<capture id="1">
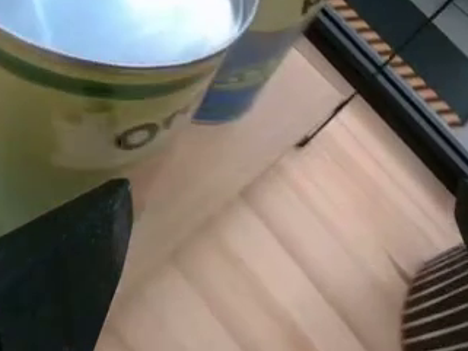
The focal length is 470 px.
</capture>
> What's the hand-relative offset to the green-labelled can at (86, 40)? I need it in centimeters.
4.5 cm to the left; 3.7 cm up; 0.1 cm back.
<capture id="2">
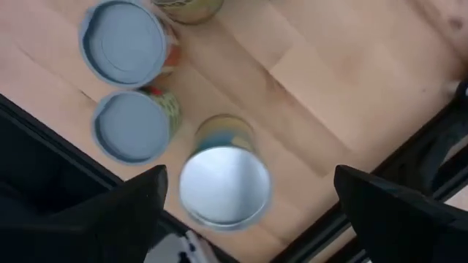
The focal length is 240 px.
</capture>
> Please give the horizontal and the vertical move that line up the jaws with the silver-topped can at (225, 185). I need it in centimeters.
1.6 cm to the left; 3.7 cm down.
